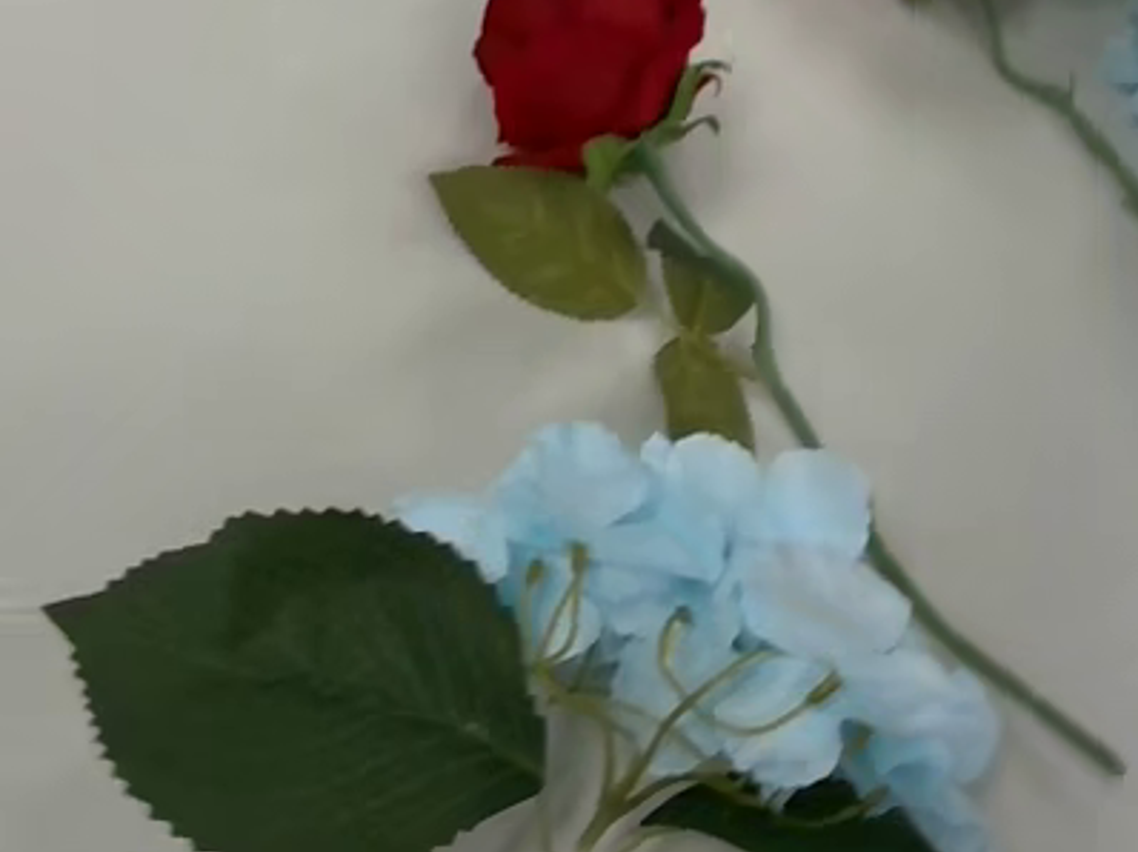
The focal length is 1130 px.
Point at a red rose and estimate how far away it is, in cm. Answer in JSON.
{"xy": [570, 52], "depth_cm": 33.3}
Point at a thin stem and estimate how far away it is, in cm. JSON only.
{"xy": [1130, 187], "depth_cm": 46.7}
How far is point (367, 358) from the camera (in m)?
0.34
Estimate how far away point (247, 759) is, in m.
0.24
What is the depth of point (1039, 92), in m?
0.48
